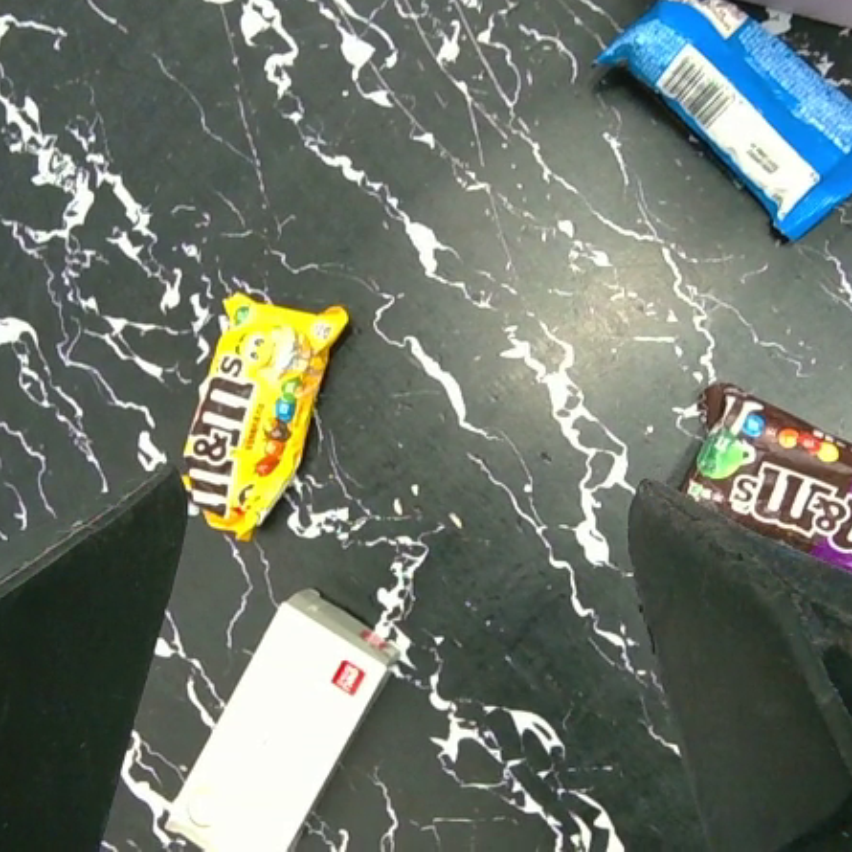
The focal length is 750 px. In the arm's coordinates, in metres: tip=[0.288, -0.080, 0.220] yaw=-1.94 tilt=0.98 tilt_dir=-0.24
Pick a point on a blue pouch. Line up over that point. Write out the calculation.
Blue pouch: pixel (801, 144)
Where the gripper would land: (490, 479)
Offset right in the picture ≈ 0.134 m
Offset up in the picture ≈ 0.143 m
Picture right, in the arm's axes = (cos(yaw), sin(yaw)) = (cos(-1.94), sin(-1.94)) = (-0.361, -0.933)
Picture up, in the arm's axes = (-sin(yaw), cos(yaw)) = (0.933, -0.361)
Move = offset right * picture right + offset up * picture up = 0.134 * (-0.361, -0.933) + 0.143 * (0.933, -0.361) = (0.085, -0.177) m
Goal = tip + move = (0.288, -0.080) + (0.085, -0.177) = (0.373, -0.257) m
Length of the move = sqrt(0.085^2 + (-0.177)^2) = 0.196 m
Lined up already (within 0.02 m)? 0.196 >= 0.02, so no
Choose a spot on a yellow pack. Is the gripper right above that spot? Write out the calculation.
Yellow pack: pixel (244, 448)
Where the gripper would land: (490, 479)
Offset right in the picture ≈ -0.116 m
Offset up in the picture ≈ 0.014 m
Picture right, in the arm's axes = (cos(yaw), sin(yaw)) = (cos(-1.94), sin(-1.94)) = (-0.361, -0.933)
Picture up, in the arm's axes = (-sin(yaw), cos(yaw)) = (0.933, -0.361)
Move = offset right * picture right + offset up * picture up = -0.116 * (-0.361, -0.933) + 0.014 * (0.933, -0.361) = (0.055, 0.103) m
Goal = tip + move = (0.288, -0.080) + (0.055, 0.103) = (0.343, 0.023) m
Length of the move = sqrt(0.055^2 + 0.103^2) = 0.117 m
Lined up (within 0.02 m)? 0.117 >= 0.02, so no
